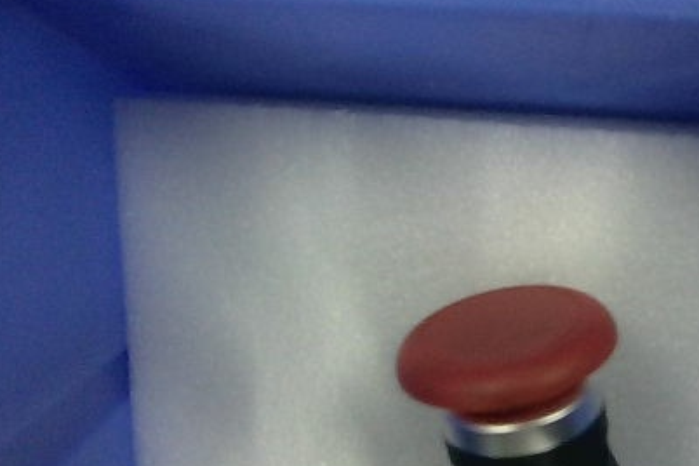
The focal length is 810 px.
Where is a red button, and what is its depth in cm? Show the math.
Position in the image: (505, 355)
Endpoints: (399, 373), (615, 337)
Apparent size = sqrt((615 - 399)^2 + (373 - 337)^2) = 219 px
Physical size: about 4.2 cm
Distance = focal length * physical size / apparent size = 810 * 4.2 / 219 = 15.5 cm
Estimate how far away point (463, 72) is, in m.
0.141
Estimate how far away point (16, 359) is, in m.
0.134
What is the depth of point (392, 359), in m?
0.169
